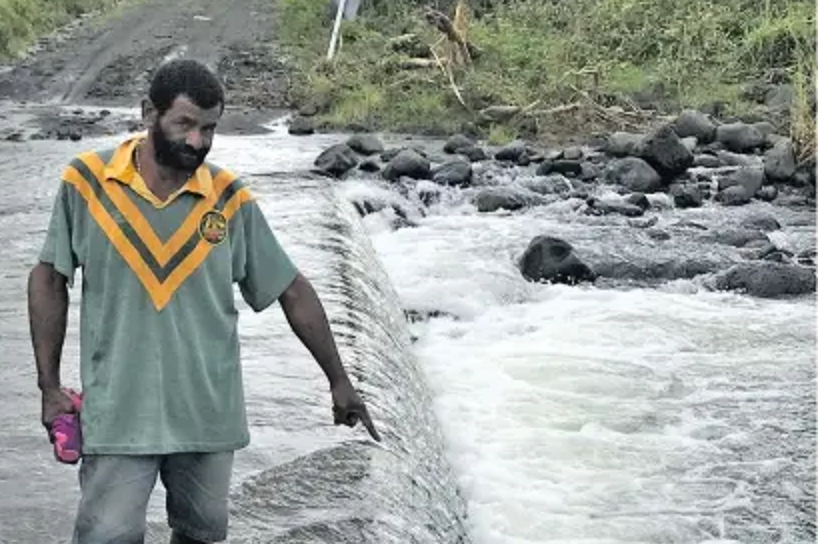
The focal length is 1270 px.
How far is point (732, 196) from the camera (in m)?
14.570
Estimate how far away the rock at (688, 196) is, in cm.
1447.7
